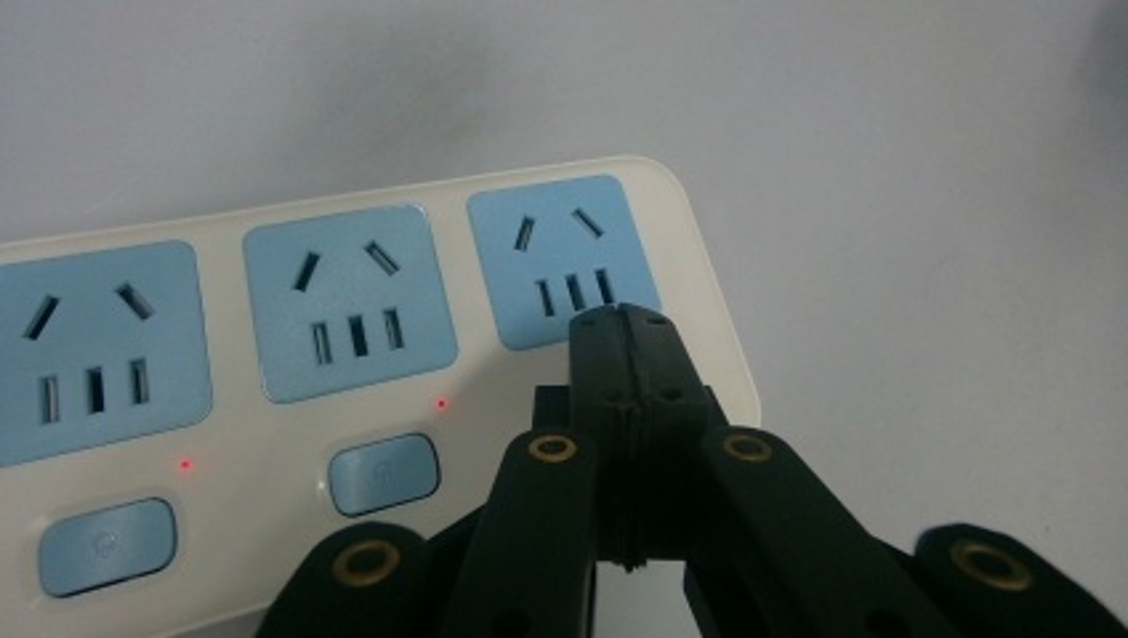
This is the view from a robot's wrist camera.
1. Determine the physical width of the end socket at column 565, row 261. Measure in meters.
0.034 meters
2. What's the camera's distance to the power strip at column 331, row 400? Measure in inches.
4.0 inches
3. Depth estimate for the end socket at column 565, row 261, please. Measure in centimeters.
11.8 centimeters
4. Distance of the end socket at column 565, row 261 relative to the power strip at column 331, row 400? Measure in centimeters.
5.1 centimeters
